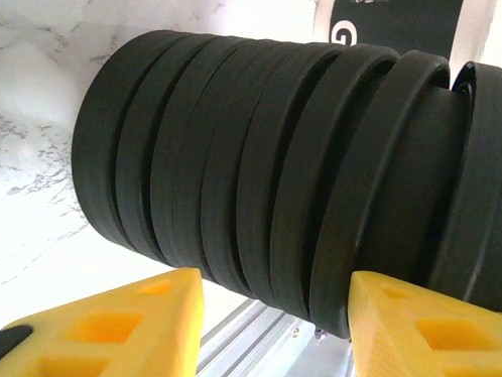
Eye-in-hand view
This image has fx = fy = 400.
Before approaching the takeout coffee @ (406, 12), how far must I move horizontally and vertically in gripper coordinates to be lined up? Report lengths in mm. 77 millimeters to the right, 36 millimeters up
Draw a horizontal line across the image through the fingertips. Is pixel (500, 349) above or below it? Below
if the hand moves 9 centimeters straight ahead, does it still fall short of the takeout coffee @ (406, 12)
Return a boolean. True
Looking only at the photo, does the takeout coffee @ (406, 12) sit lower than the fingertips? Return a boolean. False
